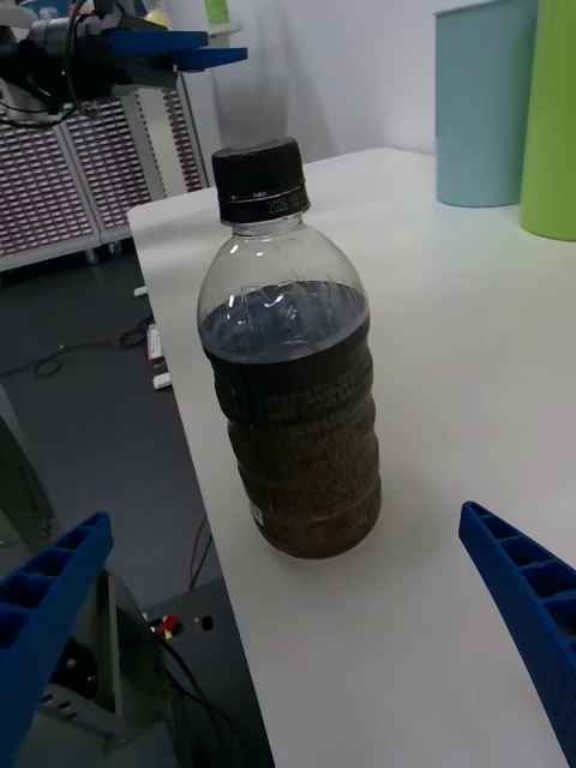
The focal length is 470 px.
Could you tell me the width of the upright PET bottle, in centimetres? 6.0
